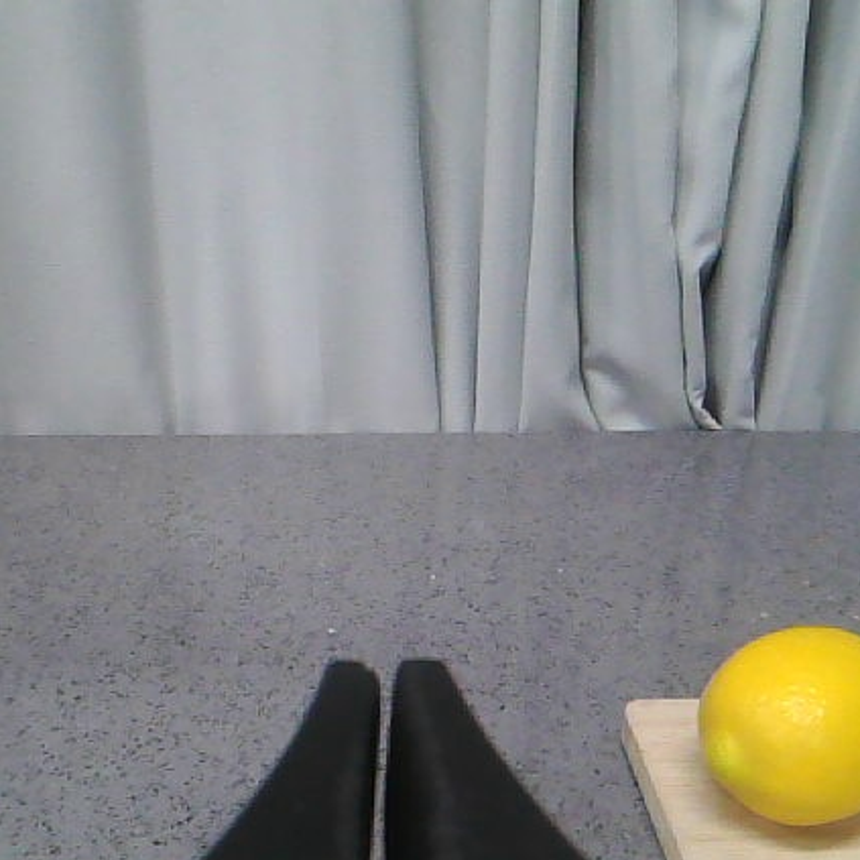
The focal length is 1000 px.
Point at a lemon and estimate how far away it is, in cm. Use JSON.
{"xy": [808, 712], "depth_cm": 33.9}
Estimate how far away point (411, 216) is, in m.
0.672
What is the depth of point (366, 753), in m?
0.093
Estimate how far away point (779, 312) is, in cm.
70.1
